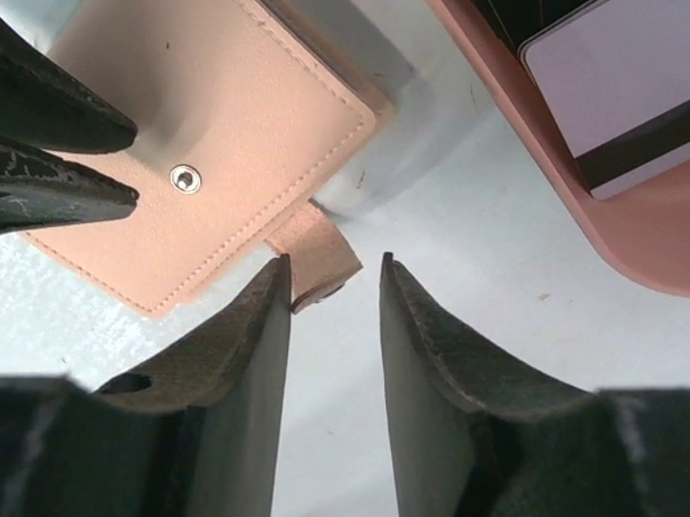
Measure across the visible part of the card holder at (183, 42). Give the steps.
Real size ≈ 9.6 cm
Edge pixels: (58, 39), (345, 241)
Size in pixels = √((345 − 58)² + (241 − 39)²) = 351 px
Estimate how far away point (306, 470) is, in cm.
25.3
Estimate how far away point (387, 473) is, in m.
0.25
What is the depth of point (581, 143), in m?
0.15
